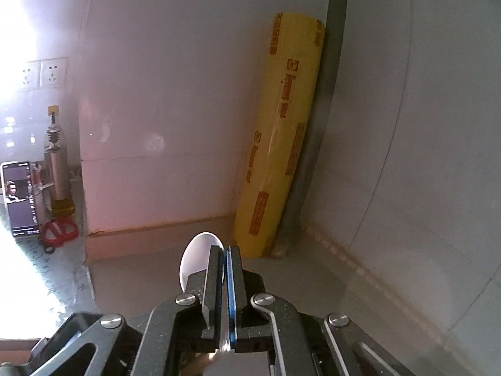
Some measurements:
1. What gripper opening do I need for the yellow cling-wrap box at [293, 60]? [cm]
8.6
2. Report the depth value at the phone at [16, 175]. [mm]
379
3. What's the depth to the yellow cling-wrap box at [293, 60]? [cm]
34.1
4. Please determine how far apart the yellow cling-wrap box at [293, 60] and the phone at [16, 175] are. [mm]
589
